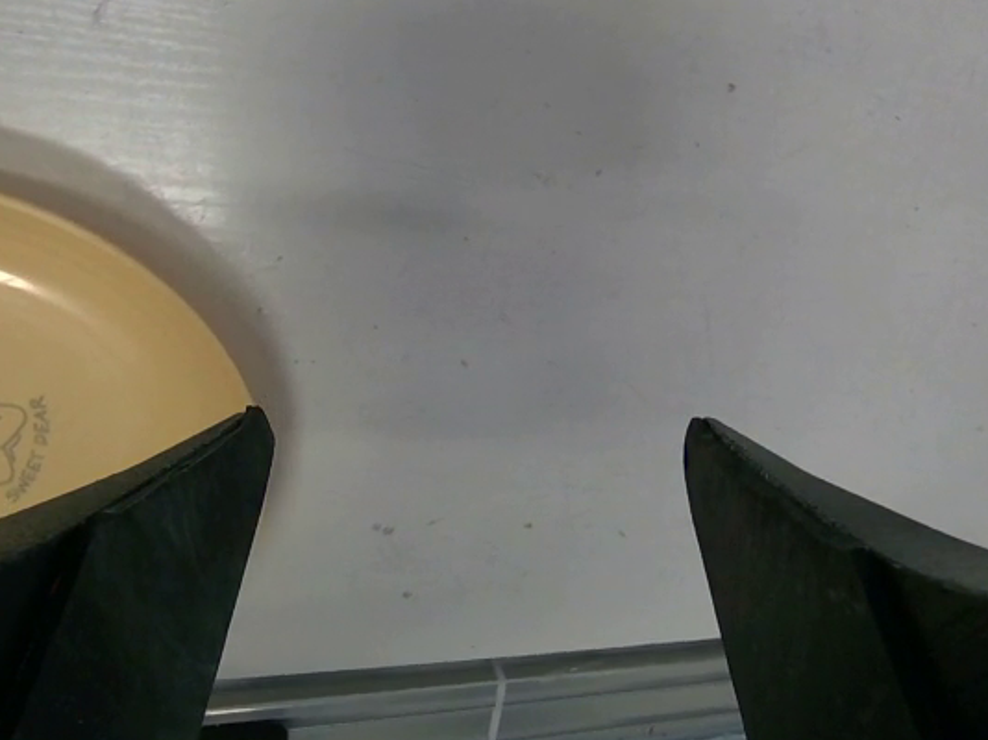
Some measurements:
how much left or right till im lined up with the orange-yellow plate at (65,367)
=> left by 143 mm
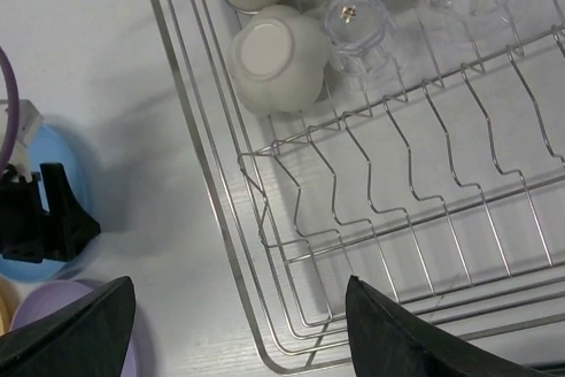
how much left or right till im lined up with the dish rack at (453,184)
=> right by 176 mm
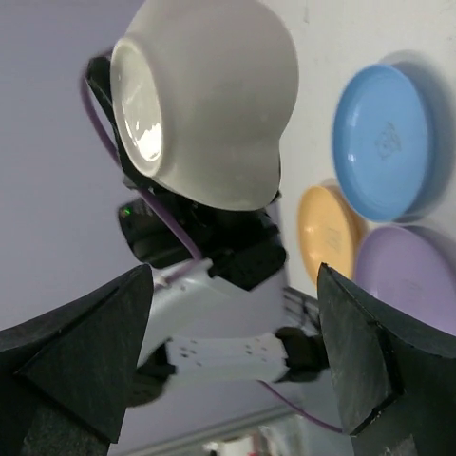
how much left or right till im lined up with the purple plate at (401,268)
=> right by 209 mm
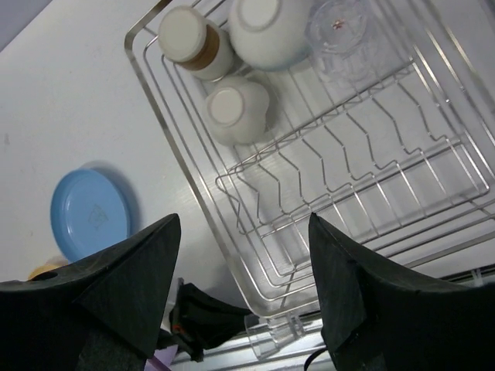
how much left or right till im lined up with the dish rack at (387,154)
=> right by 177 mm
